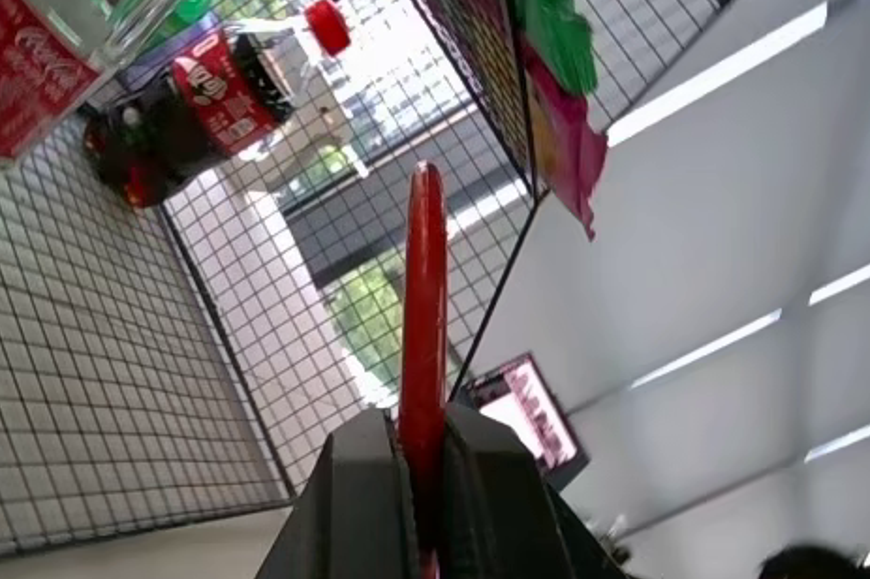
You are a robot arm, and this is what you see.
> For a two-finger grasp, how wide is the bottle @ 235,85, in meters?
0.065 m.
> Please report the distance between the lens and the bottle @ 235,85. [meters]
0.379 m.
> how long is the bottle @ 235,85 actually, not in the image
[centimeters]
15.8 cm.
